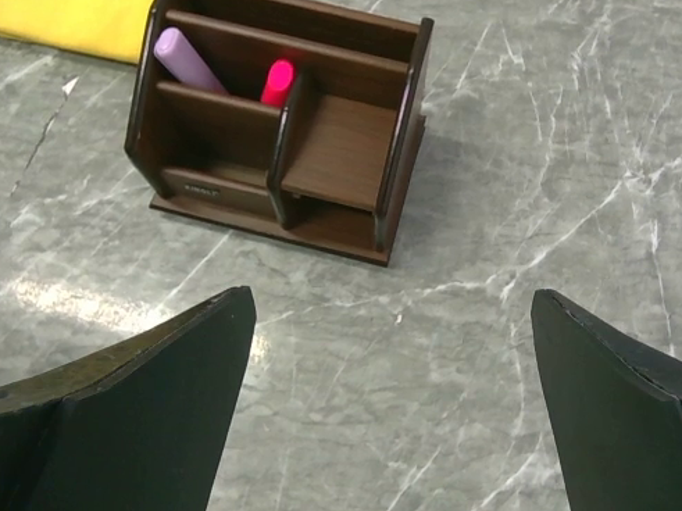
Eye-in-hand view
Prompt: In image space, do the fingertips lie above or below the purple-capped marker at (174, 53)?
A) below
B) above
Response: A)

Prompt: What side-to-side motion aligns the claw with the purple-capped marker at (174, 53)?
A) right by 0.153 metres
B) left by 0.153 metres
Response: B)

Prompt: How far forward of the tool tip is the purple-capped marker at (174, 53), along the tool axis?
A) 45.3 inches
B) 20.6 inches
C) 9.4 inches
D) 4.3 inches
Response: C)

